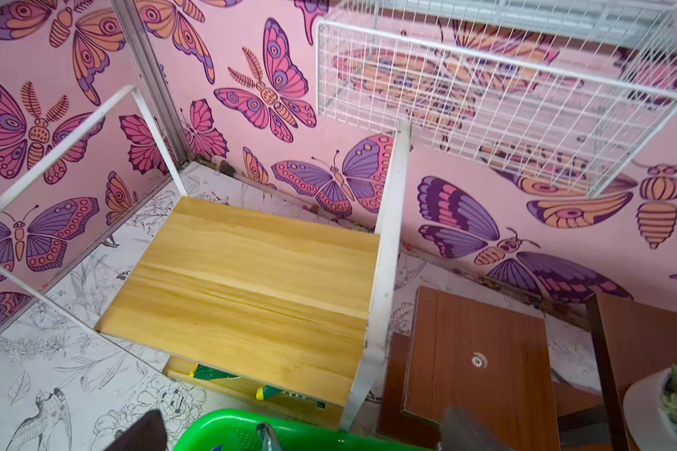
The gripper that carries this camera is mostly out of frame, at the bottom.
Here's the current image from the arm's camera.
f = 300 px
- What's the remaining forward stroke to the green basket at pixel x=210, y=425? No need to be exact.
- 18 cm
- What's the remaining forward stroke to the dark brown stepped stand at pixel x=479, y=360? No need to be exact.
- 19 cm
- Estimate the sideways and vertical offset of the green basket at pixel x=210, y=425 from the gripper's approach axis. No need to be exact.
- left by 12 cm, then down by 25 cm
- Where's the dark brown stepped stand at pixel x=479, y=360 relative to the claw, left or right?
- right
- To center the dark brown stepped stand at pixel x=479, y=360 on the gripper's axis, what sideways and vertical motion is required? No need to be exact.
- right by 20 cm, then down by 16 cm
